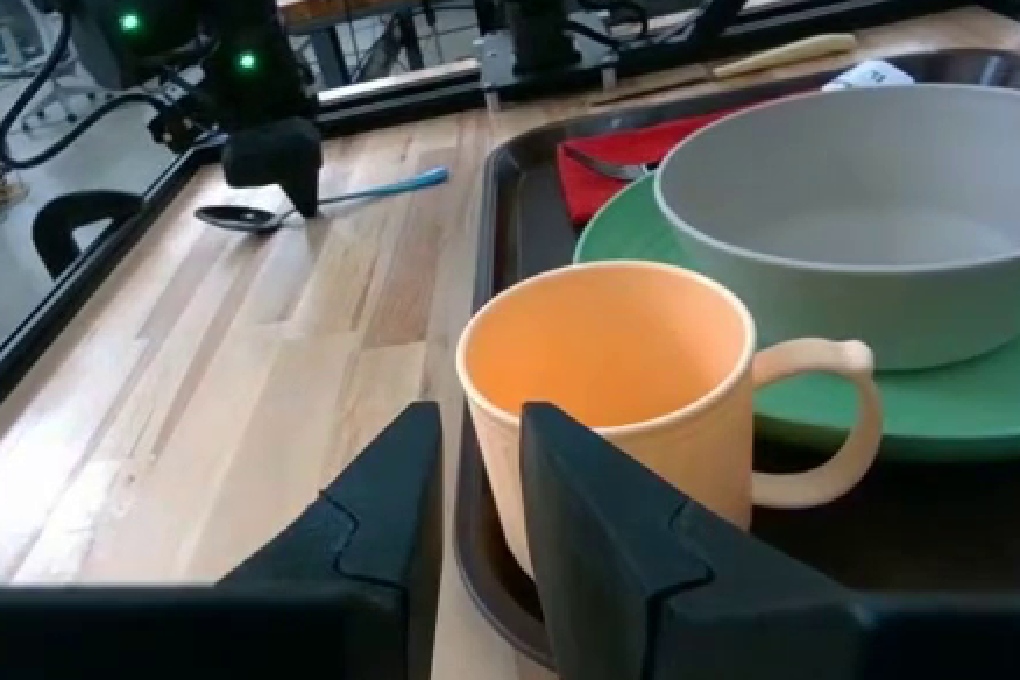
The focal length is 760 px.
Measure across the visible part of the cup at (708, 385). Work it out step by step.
Physical size ~ 11.1 cm
Opposite edges: (478, 433), (870, 353)
Size in pixels = sqrt((870 - 478)**2 + (433 - 353)**2) = 400 px
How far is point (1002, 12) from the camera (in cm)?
60.5
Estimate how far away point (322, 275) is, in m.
0.502
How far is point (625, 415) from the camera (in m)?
0.263
